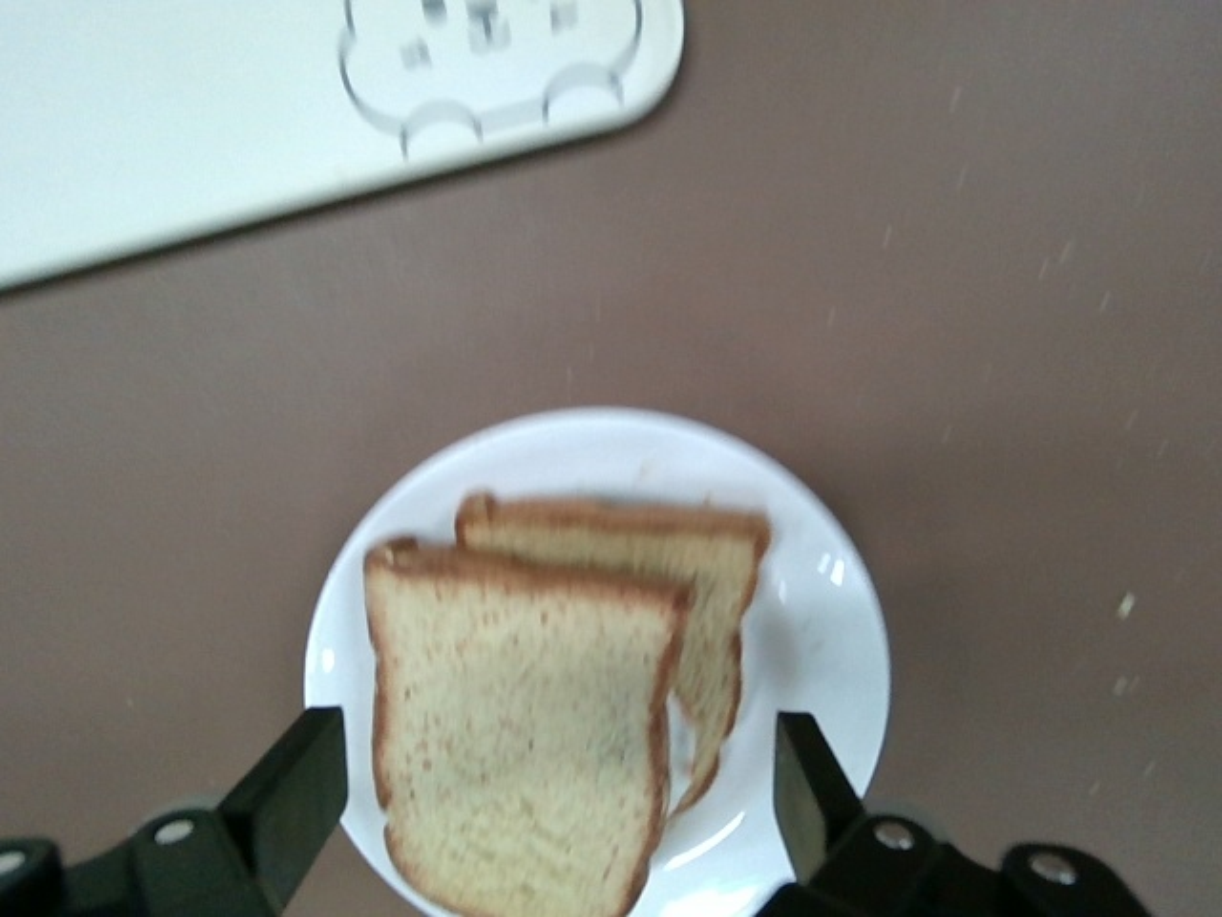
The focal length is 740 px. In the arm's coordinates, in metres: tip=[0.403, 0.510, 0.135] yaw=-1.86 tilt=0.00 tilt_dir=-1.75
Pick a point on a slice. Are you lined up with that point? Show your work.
Slice: at (524, 673)
Going straight down, the gripper lands at: (579, 617)
Gap right in the image ≈ -0.018 m
Gap up in the image ≈ -0.019 m
Image right, in the arm's axes = (cos(yaw), sin(yaw)) = (cos(-1.86), sin(-1.86)) = (-0.285, -0.958)
Image up, in the arm's axes = (-sin(yaw), cos(yaw)) = (0.958, -0.285)
Move = gap right × image right + gap up × image up = -0.018 × (-0.285, -0.958) + (-0.019) × (0.958, -0.285) = (-0.013, 0.023) m
New position = tip + move = (0.403, 0.510) + (-0.013, 0.023) = (0.390, 0.533) m
Length of the move = √((-0.013)² + 0.023²) = 0.026 m
Lined up (within 0.02 m)? 0.026 ≥ 0.02, so no
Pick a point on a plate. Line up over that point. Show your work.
Plate: at (812, 625)
Going straight down, the gripper lands at: (579, 617)
Gap right in the image ≈ 0.090 m
Gap up in the image ≈ -0.020 m
Image right, in the arm's axes = (cos(yaw), sin(yaw)) = (cos(-1.86), sin(-1.86)) = (-0.285, -0.958)
Image up, in the arm's axes = (-sin(yaw), cos(yaw)) = (0.958, -0.285)
Move = gap right × image right + gap up × image up = 0.090 × (-0.285, -0.958) + (-0.020) × (0.958, -0.285) = (-0.045, -0.081) m
New position = tip + move = (0.403, 0.510) + (-0.045, -0.081) = (0.358, 0.429) m
Length of the move = √((-0.045)² + (-0.081)²) = 0.093 m
Lined up already (within 0.02 m)? 0.093 ≥ 0.02, so no
